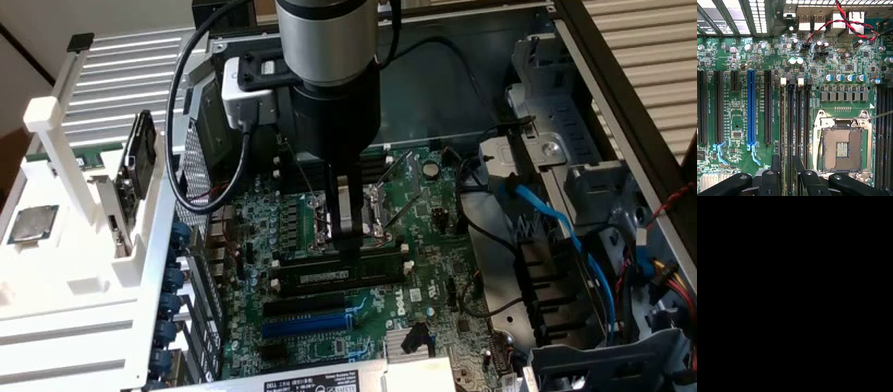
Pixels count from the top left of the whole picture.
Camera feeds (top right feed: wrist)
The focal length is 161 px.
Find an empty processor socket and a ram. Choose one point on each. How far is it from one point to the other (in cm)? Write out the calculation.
Empty processor socket: at (842, 149), depth ≈ 20.7 cm
Ram: at (784, 134), depth ≈ 20.6 cm
Difference in the image plane ≈ 7.9 cm
Depth difference = 20.7 - 20.6 = 0.1 cm
Total distance = √(difference in the image plane² + depth difference²) = √(7.9² + 0.1²) = 7.9 cm
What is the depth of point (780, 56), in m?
0.20
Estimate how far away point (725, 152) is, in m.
0.21
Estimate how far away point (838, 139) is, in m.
0.21
